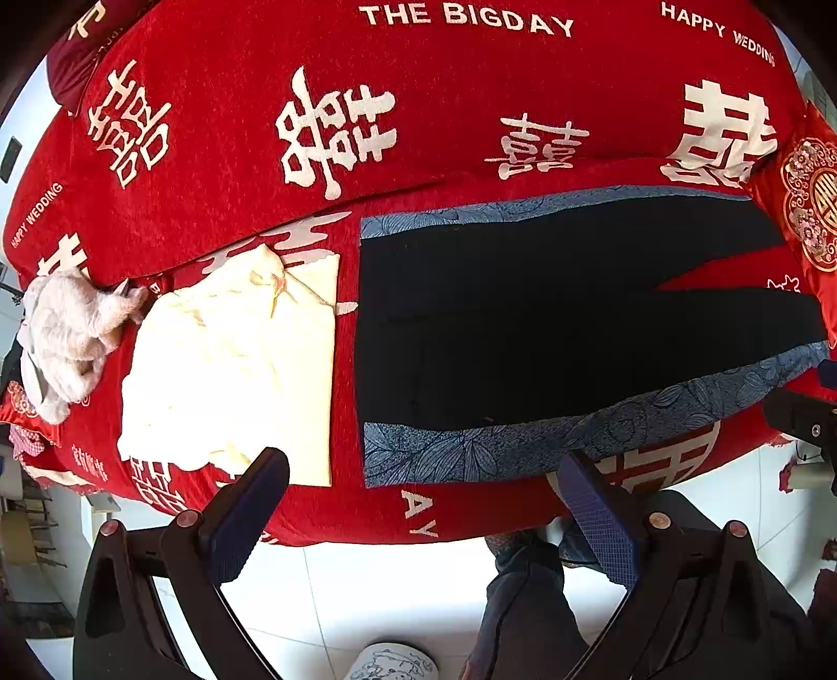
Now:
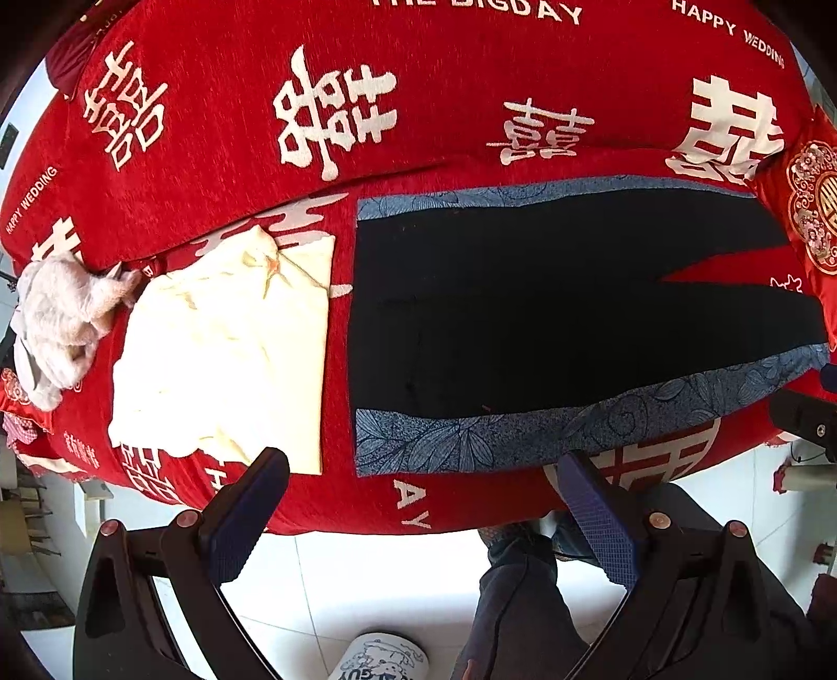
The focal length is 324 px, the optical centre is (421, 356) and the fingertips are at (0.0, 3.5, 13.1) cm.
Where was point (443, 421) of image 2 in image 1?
[448, 433]
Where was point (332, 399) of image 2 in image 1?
[341, 414]
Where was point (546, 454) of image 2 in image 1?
[549, 462]
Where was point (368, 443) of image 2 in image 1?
[375, 455]
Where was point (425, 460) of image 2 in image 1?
[431, 471]
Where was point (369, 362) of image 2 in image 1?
[375, 377]
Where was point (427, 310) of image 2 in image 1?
[429, 326]
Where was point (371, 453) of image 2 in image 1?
[379, 464]
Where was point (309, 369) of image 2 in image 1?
[317, 384]
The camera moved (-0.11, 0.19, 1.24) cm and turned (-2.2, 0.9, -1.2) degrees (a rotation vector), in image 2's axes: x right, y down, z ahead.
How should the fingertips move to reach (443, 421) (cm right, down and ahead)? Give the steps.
In image 1: (448, 433)
Lens distortion: small
With the camera's turn undone = (448, 433) rotated by (2.2, -0.9, 1.2) degrees = (441, 420)
Shift in x = 441 - 443 = -2 px, too small to triangulate
Depth by eye ≈ 31.3 cm
Right of the camera = (x - centre x) * depth / focal length = (443 - 421) * 31.3 / 324 = 2.1 cm
Down from the camera = (y - centre y) * depth / focal length = (421 - 356) * 31.3 / 324 = 6.3 cm
Offset = (right, down, depth) - fingertips = (2.1, 6.3, 31.3) - (0.0, 3.5, 13.1) = (2.1, 2.8, 18.2) cm
Between the fingers? no
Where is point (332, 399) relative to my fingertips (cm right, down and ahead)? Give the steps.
In image 1: (341, 414)
Lens distortion: small
With the camera's turn undone = (341, 414) rotated by (2.2, -0.9, 1.2) degrees = (335, 400)
Shift in x = 335 - 332 = 3 px, too small to triangulate
Depth by eye ≈ 34.5 cm
Right of the camera ≈ -9.7 cm
Down from the camera ≈ 4.8 cm
Offset = (right, down, depth) - fingertips = (-9.7, 4.8, 34.5) - (0.0, 3.5, 13.1) = (-9.7, 1.3, 21.4) cm
Between the fingers? no
